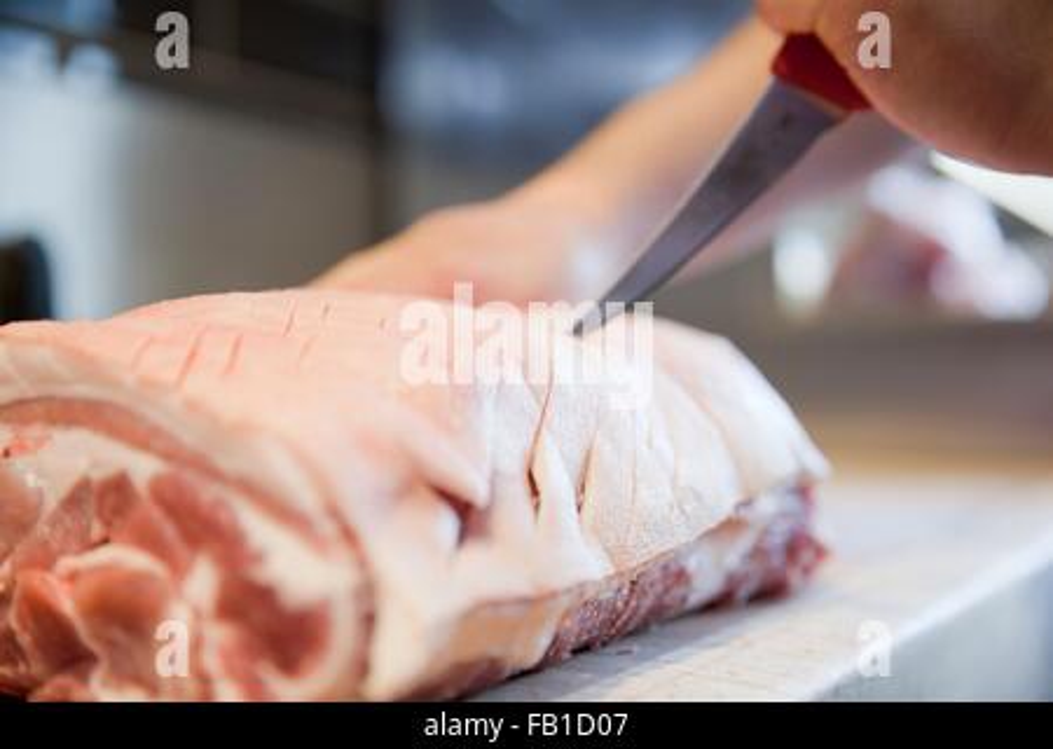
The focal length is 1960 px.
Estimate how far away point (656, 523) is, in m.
0.539
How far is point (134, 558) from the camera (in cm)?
48.8
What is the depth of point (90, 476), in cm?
49.6
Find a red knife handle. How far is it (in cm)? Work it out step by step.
Location: (817, 73)
Edges: (782, 45), (869, 108)
Size in the image = √((869 - 782)² + (108 - 45)²) = 107 px
Physical size ≈ 3.3 cm
Distance from the camera = focal length · physical size / size in the image = 1960 · 3.3 / 107 = 60.4 cm
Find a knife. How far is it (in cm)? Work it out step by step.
Location: (742, 167)
Edges: (583, 333), (836, 62)
Size in the image = √((836 - 583)² + (333 - 62)²) = 371 px
Physical size ≈ 11.6 cm
Distance from the camera = focal length · physical size / size in the image = 1960 · 11.6 / 371 = 61.3 cm
